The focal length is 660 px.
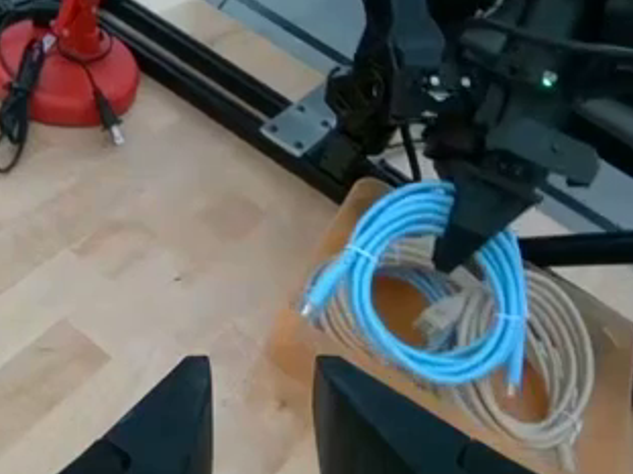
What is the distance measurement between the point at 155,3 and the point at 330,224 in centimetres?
38.6

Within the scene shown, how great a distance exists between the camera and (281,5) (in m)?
2.869

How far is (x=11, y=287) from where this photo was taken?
46.5cm

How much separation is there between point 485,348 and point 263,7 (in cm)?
257.2

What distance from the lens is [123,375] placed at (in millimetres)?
453

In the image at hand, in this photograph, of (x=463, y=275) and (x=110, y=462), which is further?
(x=463, y=275)

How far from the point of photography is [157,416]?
7.9cm

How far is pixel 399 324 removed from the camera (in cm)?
56.8

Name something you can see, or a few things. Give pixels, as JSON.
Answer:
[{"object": "beige cable", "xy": [560, 369]}]

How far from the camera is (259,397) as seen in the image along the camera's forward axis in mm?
484

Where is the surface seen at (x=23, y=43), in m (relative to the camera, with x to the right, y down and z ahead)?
(-0.285, -0.190, 0.610)

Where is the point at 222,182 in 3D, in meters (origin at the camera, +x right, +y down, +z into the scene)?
(-0.092, -0.053, 0.631)

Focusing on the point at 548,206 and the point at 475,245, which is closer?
the point at 475,245

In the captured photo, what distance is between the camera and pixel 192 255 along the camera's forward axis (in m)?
0.554

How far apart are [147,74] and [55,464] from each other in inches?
17.68

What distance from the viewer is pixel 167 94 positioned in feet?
2.275

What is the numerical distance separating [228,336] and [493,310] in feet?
0.639

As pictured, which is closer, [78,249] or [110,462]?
[110,462]
